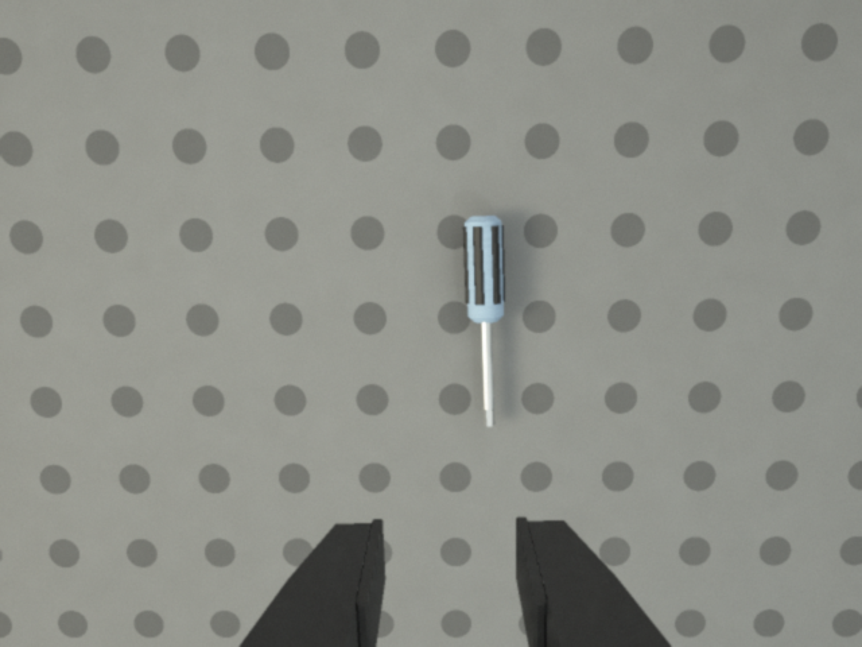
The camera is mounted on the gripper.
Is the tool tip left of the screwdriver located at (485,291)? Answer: Yes.
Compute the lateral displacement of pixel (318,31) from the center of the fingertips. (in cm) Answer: Left 6.5 cm.
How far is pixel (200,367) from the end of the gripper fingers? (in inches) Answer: 11.0 in.
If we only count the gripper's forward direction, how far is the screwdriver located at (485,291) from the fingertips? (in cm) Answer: 22.3 cm.
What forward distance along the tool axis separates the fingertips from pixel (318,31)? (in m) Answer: 0.251 m.
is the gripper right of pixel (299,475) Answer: Yes.
